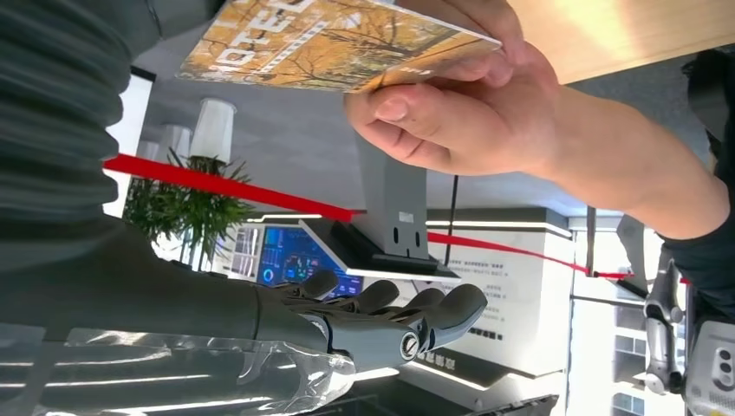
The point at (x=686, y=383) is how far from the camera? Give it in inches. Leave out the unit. 56.2
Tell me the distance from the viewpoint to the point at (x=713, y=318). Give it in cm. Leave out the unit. 139.3
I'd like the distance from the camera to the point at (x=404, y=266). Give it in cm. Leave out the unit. 118.3
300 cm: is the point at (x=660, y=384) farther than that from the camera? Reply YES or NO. NO.
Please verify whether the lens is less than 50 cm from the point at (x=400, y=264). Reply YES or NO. NO.
